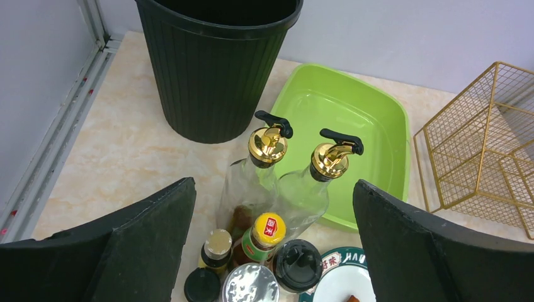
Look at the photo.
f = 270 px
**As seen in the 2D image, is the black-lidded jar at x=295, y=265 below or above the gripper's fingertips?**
below

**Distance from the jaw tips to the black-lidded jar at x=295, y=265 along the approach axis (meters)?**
0.026

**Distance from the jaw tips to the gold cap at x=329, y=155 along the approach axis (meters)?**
0.075

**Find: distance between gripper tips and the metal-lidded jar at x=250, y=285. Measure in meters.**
0.177

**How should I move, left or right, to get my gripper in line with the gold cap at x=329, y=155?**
right

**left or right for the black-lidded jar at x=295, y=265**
right

